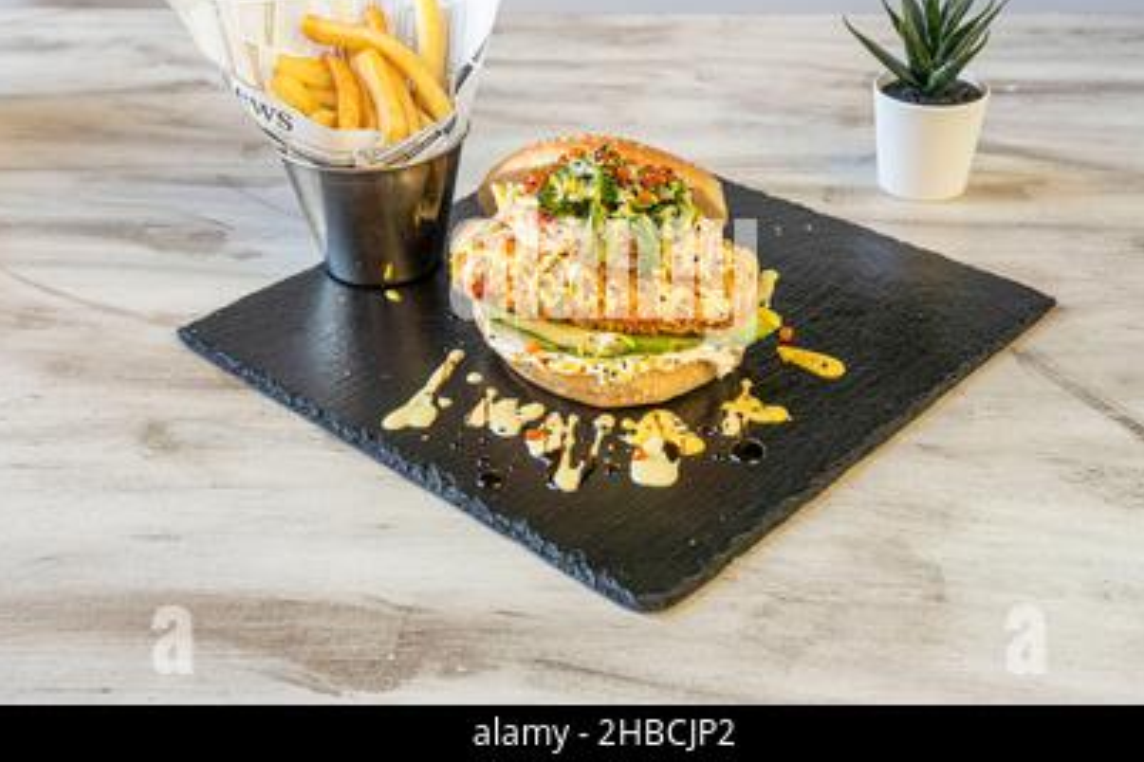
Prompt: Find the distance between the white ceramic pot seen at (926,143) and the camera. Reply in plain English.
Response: In camera coordinates, the white ceramic pot seen at (926,143) has a depth of 1024 mm.

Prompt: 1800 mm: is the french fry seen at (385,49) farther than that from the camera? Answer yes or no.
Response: No.

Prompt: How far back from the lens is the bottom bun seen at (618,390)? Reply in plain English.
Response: The bottom bun seen at (618,390) lies at roughly 862 mm from the camera.

